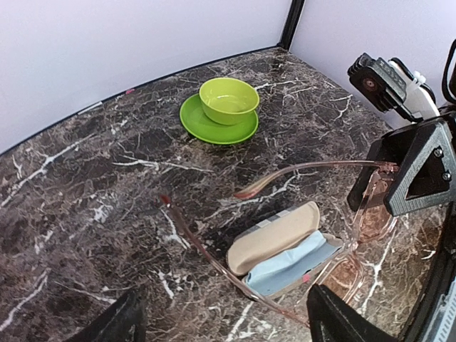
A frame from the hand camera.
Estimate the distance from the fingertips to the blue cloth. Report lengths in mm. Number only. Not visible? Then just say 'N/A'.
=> 249
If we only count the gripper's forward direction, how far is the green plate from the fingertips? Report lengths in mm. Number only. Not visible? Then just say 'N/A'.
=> 380
